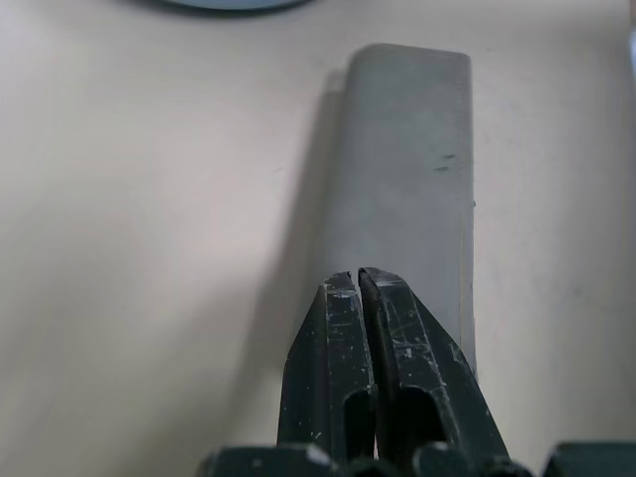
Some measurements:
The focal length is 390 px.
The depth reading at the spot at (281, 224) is 15 cm.
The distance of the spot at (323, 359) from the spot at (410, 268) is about 6 cm.
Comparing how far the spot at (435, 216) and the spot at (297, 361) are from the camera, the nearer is the spot at (297, 361).
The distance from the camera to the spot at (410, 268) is 12 cm.
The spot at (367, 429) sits 6 cm from the camera.
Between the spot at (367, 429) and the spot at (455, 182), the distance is 10 cm.
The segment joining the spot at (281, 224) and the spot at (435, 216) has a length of 6 cm.
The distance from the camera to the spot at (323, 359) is 7 cm.
